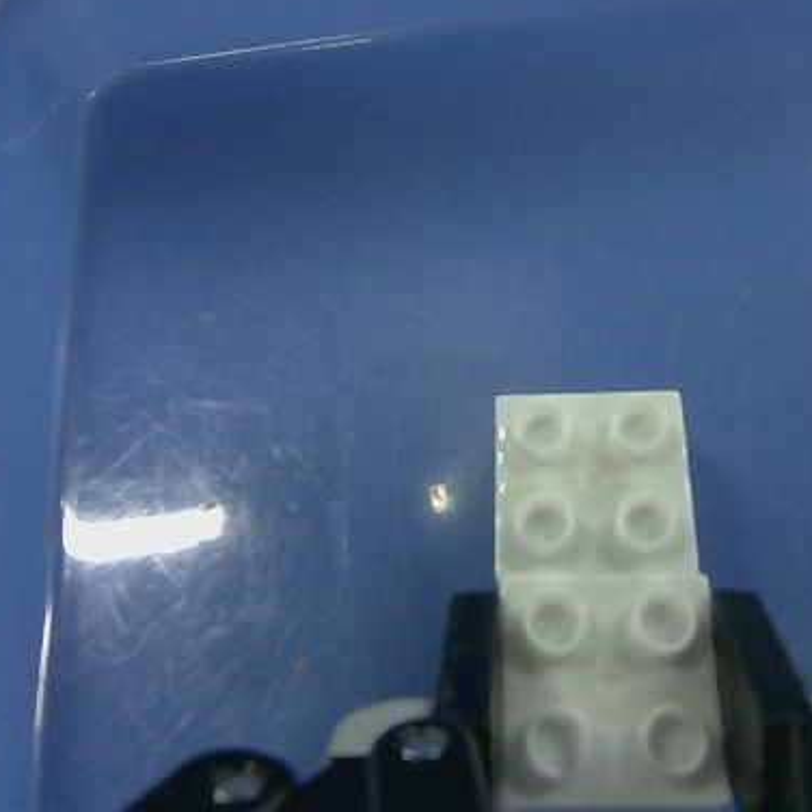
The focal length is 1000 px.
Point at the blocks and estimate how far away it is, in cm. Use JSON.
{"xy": [590, 497], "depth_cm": 16.3}
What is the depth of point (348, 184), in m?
0.223
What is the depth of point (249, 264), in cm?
21.3
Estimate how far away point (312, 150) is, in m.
0.229
